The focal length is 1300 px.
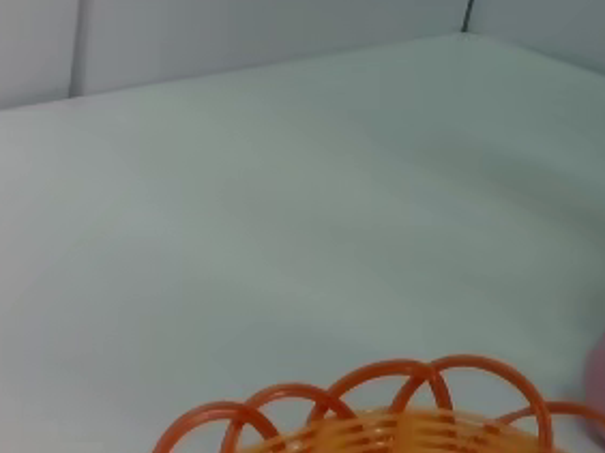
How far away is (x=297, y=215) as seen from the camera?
1.759ft

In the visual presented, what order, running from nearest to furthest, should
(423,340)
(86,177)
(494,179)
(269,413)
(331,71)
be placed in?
(269,413) → (423,340) → (86,177) → (494,179) → (331,71)

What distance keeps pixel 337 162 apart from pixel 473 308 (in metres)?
0.143

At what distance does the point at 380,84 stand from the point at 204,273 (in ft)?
0.959

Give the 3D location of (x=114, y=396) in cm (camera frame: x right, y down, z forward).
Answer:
(-5.5, 5.0, 38.5)

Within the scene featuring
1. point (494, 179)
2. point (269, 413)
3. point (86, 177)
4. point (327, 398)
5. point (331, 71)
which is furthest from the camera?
point (331, 71)

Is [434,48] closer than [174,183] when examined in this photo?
No

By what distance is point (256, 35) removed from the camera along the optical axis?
70.4cm

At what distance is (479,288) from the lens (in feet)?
1.649

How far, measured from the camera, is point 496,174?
632 mm

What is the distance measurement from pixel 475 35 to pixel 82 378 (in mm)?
557

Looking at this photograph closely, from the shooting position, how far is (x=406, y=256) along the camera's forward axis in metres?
0.519

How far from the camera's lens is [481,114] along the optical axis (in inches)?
28.35

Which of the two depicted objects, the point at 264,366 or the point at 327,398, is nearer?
the point at 327,398

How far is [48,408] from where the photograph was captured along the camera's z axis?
373 mm

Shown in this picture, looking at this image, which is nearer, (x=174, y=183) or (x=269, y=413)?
(x=269, y=413)

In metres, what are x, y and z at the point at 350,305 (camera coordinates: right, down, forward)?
(0.017, 0.029, 0.468)

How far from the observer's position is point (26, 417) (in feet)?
1.206

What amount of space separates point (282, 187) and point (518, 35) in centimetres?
36.8

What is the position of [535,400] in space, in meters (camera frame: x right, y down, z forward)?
(0.064, 0.048, 0.354)

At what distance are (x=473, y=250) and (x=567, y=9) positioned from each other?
0.369m

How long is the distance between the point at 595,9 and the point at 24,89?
412 mm

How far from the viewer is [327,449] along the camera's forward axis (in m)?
0.321
